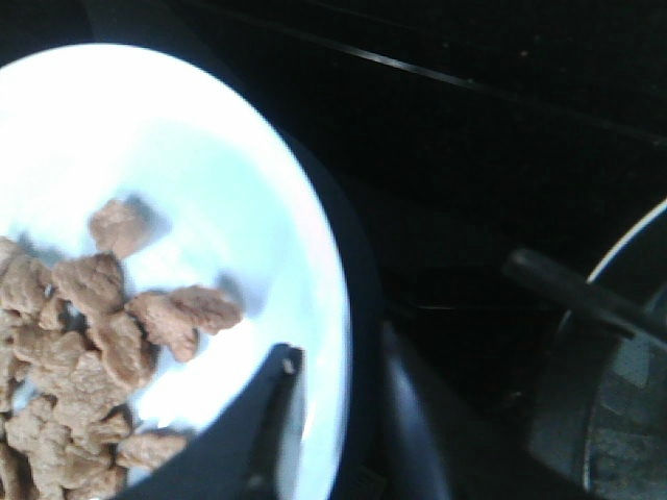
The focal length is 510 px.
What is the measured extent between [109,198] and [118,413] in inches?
2.74

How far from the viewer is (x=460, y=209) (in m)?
0.148

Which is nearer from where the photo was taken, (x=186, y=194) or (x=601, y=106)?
(x=601, y=106)

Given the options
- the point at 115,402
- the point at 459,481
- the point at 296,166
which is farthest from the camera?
the point at 115,402

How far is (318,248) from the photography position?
14.0 centimetres

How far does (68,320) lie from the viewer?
0.168 meters

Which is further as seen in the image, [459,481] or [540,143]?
[540,143]

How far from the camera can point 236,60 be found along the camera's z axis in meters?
0.175

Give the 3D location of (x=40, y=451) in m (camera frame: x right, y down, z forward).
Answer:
(-0.091, 0.067, 0.162)

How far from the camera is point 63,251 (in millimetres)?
176

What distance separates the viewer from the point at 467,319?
5.65 inches

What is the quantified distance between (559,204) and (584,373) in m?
0.045

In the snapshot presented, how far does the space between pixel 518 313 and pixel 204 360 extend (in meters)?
0.093

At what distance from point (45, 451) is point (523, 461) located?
5.97 inches

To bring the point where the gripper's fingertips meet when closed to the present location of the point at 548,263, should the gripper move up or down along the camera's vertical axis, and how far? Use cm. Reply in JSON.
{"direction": "up", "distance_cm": 2.8}

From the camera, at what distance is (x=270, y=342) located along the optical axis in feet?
0.497

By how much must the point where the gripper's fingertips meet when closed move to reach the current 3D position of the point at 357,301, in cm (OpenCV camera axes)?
(0.5, -1.4, 2.9)

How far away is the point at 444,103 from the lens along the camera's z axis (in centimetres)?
15.3

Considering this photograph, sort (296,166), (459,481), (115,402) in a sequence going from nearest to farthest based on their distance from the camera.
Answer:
1. (459,481)
2. (296,166)
3. (115,402)

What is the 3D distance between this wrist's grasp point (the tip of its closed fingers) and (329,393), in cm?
1.9

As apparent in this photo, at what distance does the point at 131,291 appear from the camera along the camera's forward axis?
6.56 inches

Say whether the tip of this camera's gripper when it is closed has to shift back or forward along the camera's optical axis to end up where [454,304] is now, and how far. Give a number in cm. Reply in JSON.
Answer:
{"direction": "forward", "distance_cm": 2.8}

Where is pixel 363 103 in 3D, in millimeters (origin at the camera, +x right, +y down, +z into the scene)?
(10, -42, 159)

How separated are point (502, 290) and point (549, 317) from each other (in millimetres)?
13

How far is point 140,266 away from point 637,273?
0.465 ft

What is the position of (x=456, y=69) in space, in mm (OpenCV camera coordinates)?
(38, -50, 153)
